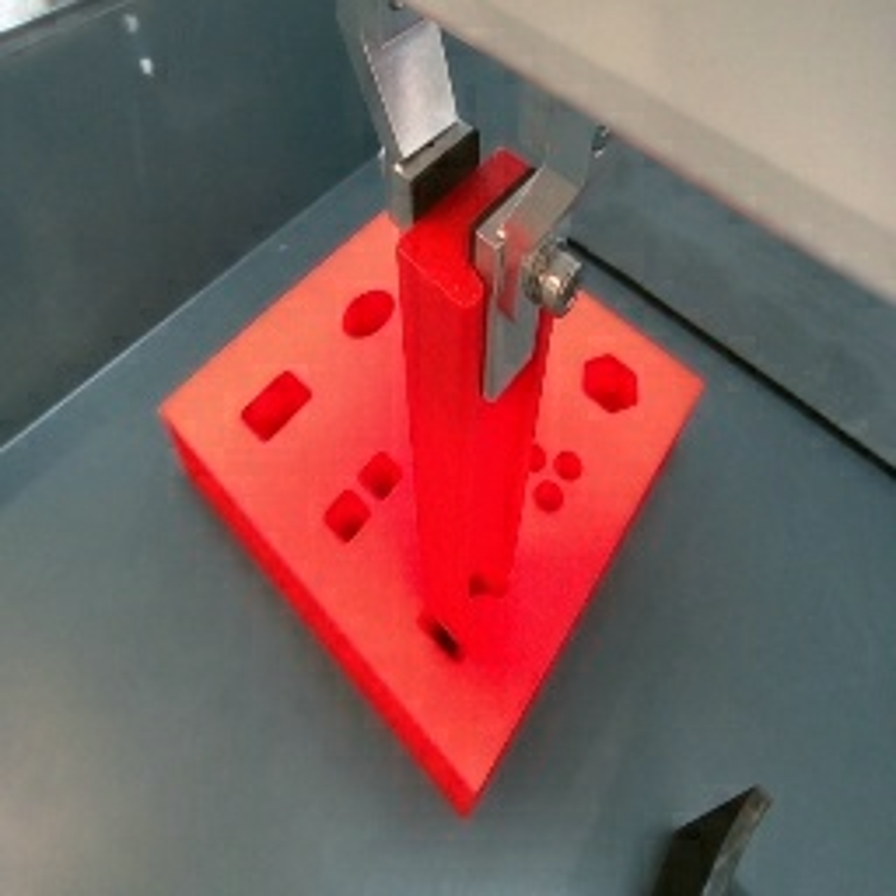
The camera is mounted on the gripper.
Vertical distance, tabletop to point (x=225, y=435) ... 4.9 cm.
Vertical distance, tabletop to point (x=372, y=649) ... 4.9 cm.
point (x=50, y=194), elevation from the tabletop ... 8.5 cm.
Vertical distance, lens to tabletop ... 28.9 cm.
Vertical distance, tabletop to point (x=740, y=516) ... 0.0 cm.
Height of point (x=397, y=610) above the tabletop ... 4.9 cm.
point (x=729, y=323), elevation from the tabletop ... 1.7 cm.
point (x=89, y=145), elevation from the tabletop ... 9.5 cm.
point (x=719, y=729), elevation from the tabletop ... 0.0 cm.
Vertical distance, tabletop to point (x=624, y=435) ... 4.9 cm.
